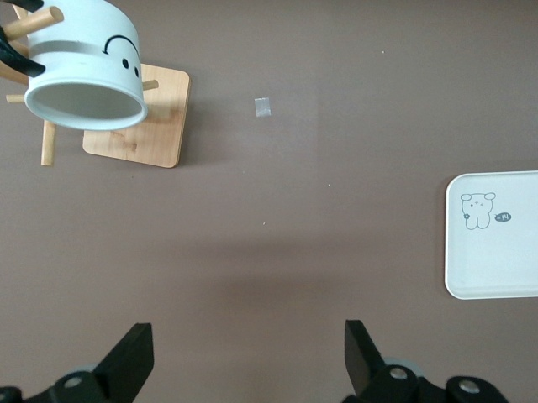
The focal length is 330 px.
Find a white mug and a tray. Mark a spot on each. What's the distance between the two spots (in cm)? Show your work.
White mug: pixel (71, 46), depth: about 25.5 cm
Tray: pixel (492, 207), depth: about 55.2 cm
Offset in the image plane: about 55.0 cm
Depth offset = 55.2 - 25.5 = 29.7 cm
Straight-line distance = sqrt(offset in the image plane^2 + depth offset^2) = sqrt(55.0^2 + 29.7^2) = 62.5 cm
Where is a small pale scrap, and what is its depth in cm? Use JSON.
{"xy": [262, 104], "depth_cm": 54.2}
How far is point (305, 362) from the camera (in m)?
0.59
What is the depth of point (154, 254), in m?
0.57
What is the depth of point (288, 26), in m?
0.53
